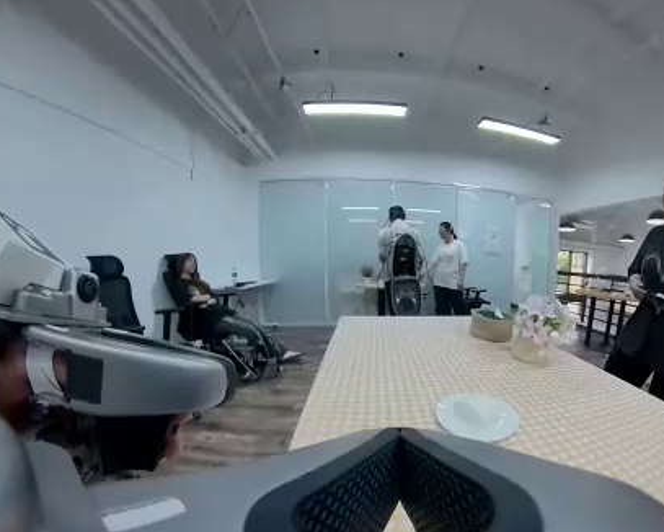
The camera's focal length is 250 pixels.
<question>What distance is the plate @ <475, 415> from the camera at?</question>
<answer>34 cm</answer>
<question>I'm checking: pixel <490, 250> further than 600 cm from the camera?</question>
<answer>Nope</answer>
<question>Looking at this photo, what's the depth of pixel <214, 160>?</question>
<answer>324 cm</answer>
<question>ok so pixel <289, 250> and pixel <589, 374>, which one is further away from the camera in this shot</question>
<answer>Pixel <289, 250></answer>
